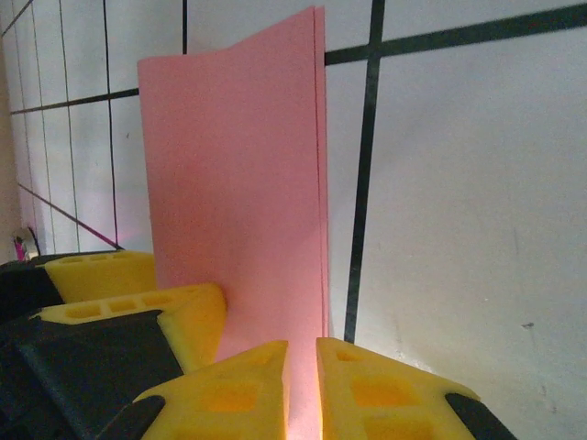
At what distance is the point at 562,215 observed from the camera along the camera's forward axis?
69mm

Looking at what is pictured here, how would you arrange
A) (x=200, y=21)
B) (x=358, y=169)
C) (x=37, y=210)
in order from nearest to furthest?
(x=358, y=169) < (x=200, y=21) < (x=37, y=210)

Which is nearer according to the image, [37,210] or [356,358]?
[356,358]

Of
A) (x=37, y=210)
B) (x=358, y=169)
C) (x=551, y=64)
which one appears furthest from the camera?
(x=37, y=210)

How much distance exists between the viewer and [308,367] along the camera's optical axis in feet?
0.41

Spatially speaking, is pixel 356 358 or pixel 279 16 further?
pixel 279 16

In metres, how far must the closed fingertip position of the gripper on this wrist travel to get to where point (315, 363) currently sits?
0.03

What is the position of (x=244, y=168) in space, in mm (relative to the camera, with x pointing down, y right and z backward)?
(-21, -18, -137)

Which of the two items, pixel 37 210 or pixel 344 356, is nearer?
pixel 344 356

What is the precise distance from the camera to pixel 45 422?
10.4 centimetres

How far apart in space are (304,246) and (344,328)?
0.03m

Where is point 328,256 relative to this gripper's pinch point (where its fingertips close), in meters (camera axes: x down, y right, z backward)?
(-0.024, 0.009, -0.020)

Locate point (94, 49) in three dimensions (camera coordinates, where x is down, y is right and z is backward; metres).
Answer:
(-0.118, -0.134, -0.242)

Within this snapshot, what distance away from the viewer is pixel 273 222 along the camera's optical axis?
0.13m

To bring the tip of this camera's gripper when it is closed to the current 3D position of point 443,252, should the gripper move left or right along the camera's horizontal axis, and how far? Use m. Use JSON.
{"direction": "right", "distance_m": 0.034}

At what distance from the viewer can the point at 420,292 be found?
0.09 meters

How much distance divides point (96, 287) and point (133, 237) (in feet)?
0.19

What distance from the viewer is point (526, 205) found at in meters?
0.07

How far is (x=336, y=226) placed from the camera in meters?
0.11

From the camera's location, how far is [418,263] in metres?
0.09

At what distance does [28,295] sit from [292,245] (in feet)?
0.41

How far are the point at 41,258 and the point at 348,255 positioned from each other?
16.2 cm

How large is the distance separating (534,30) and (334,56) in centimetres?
4.9

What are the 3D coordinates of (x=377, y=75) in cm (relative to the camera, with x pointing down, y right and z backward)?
(-3.9, 2.2, -9.4)

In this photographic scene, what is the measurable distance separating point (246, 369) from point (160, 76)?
15.3cm

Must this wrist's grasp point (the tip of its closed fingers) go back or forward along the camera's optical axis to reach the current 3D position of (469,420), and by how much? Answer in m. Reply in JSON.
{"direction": "back", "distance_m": 0.038}

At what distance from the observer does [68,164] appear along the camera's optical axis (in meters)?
0.32
